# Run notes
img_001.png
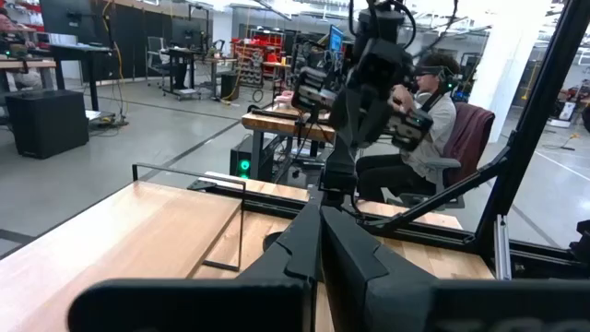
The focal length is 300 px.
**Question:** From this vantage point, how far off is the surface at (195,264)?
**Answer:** 362 mm or so.

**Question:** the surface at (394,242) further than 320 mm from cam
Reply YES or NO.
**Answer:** YES

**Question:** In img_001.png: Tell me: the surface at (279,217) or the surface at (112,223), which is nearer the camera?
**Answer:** That's the surface at (112,223).

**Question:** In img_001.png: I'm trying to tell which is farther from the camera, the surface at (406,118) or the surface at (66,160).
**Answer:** The more distant is the surface at (66,160).

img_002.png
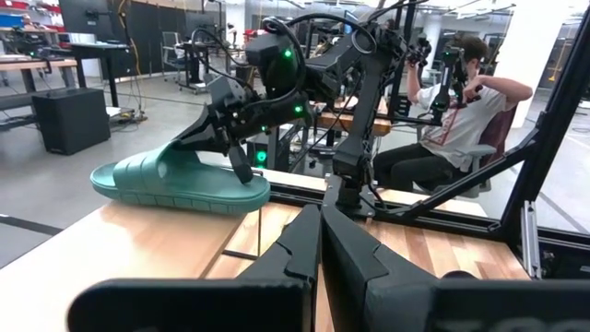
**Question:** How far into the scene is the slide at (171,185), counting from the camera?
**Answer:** Maybe 424 mm.

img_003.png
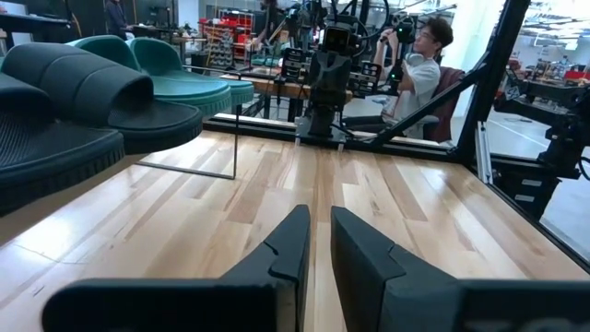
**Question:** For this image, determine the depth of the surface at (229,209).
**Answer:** The camera is 446 mm from the surface at (229,209).

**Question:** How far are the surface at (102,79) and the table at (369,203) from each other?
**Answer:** It comes to 417 mm.

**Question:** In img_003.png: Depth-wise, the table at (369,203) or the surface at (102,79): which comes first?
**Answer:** The surface at (102,79) is closer to the camera.

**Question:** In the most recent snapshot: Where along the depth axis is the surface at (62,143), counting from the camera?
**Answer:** Around 167 mm.

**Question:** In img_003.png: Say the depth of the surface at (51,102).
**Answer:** Close to 192 mm.

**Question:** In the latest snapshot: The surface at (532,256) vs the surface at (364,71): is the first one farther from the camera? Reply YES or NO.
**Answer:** NO

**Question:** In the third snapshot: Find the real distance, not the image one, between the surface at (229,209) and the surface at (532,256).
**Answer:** About 440 mm, straight-line.

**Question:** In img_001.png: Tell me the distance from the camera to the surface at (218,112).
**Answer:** Around 5313 mm.

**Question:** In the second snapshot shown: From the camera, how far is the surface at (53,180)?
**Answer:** 2546 mm or so.

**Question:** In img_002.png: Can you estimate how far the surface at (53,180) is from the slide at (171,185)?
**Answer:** Somewhere around 2865 mm.

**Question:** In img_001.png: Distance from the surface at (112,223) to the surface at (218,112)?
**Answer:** They're about 5142 mm apart.

